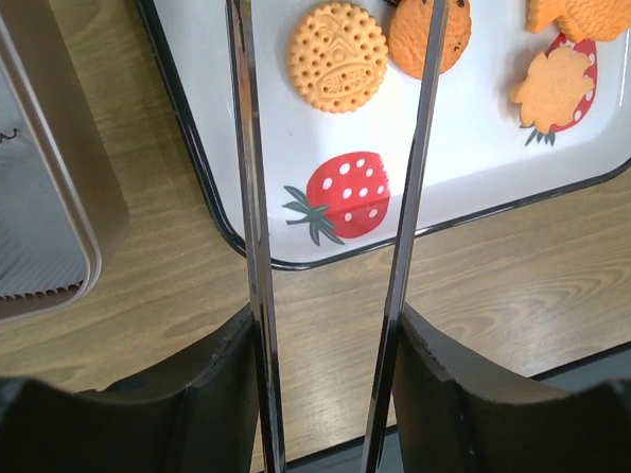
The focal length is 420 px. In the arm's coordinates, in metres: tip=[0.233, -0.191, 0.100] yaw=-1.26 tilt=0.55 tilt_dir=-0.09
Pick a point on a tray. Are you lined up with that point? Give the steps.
Tray: pixel (491, 167)
Going straight down, the gripper lands at: (292, 234)
Gap right in the picture ≈ 0.120 m
Gap up in the picture ≈ 0.031 m
Picture right, in the arm's axes = (cos(yaw), sin(yaw)) = (cos(-1.26), sin(-1.26)) = (0.306, -0.952)
Picture up, in the arm's axes = (-sin(yaw), cos(yaw)) = (0.952, 0.306)
Move = gap right × picture right + gap up × picture up = 0.120 × (0.306, -0.952) + 0.031 × (0.952, 0.306) = (0.066, -0.105) m
New position = tip + move = (0.233, -0.191) + (0.066, -0.105) = (0.299, -0.296) m
Distance to move = √(0.066² + (-0.105)²) = 0.124 m
Lined up (within 0.02 m)? 0.124 ≥ 0.02, so no
